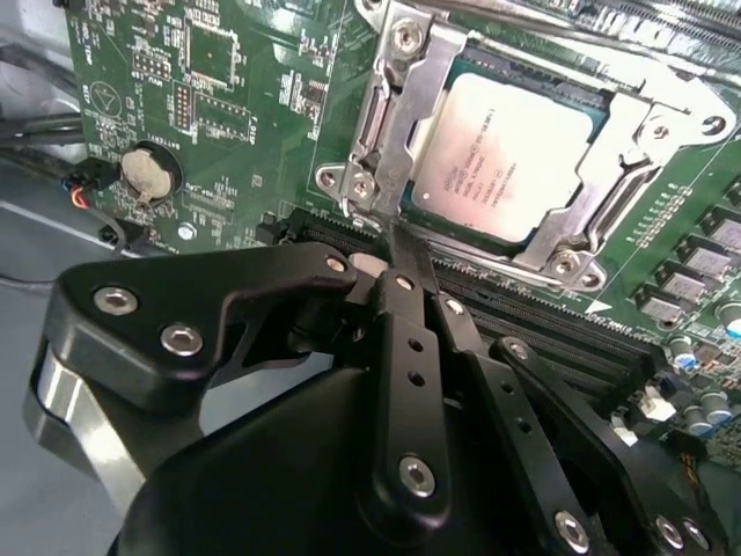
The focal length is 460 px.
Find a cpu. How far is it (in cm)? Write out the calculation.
Position in the image: (510, 156)
Edges: (433, 132), (575, 191)
Apparent span = sqrt((575 - 433)^2 + (191 - 132)^2) = 154 px
True span ≈ 4.5 cm
Depth = focal length * true span / apparent span = 460 * 4.5 / 154 = 13.4 cm
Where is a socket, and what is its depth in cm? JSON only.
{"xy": [400, 139], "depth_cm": 13.6}
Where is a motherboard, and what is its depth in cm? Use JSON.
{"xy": [221, 81], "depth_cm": 14.7}
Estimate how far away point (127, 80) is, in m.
0.155
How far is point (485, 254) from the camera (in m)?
0.154
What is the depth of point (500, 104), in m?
0.122
